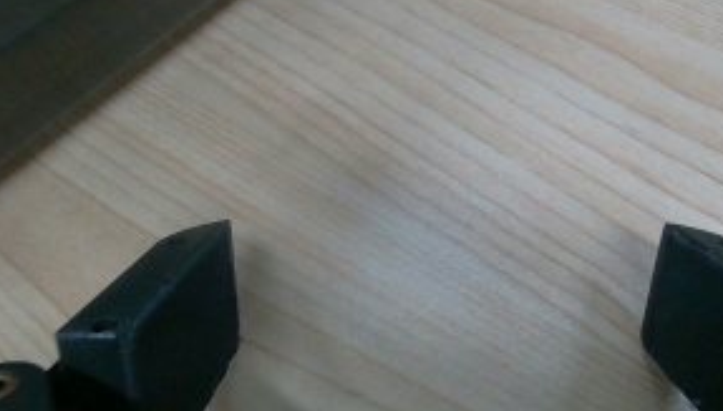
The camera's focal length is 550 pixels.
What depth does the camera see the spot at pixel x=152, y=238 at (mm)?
~114 millimetres
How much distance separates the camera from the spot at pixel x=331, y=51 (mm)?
~139 millimetres
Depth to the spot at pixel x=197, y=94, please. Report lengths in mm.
~134 millimetres
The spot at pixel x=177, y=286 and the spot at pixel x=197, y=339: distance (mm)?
~10 millimetres
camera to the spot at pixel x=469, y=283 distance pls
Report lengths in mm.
~105 millimetres
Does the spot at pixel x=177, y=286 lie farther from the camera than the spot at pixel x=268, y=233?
No
